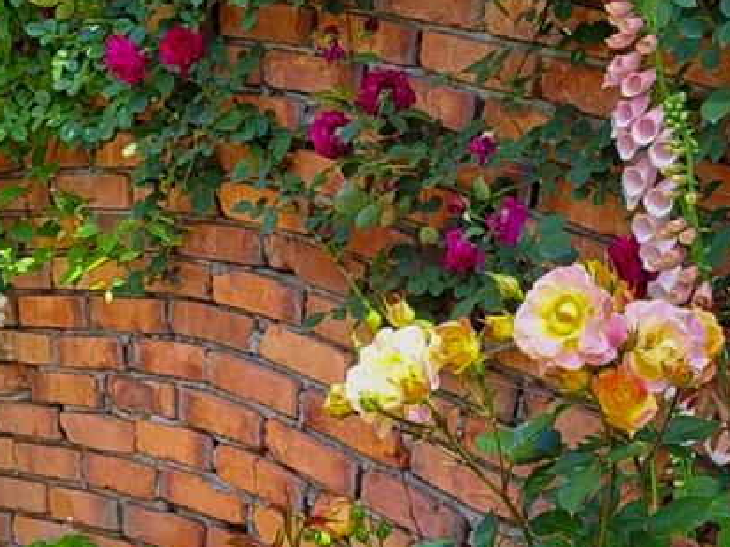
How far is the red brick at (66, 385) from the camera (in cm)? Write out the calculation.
Endpoints: (31, 385), (99, 389)
Physical span ≈ 12.7 cm
Apparent span = √((99 - 31)² + (389 - 385)²) = 68 px
Focal length ≈ 1500 px
Depth = focal length · physical span / apparent span = 1500 · 12.7 / 68 = 280.1 cm
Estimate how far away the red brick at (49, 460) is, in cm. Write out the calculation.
Endpoints: (15, 458), (80, 463)
Physical span ≈ 12.4 cm
Apparent span = √((80 - 15)² + (463 - 458)²) = 65 px
Depth = focal length · physical span / apparent span = 1500 · 12.4 / 65 = 286.2 cm
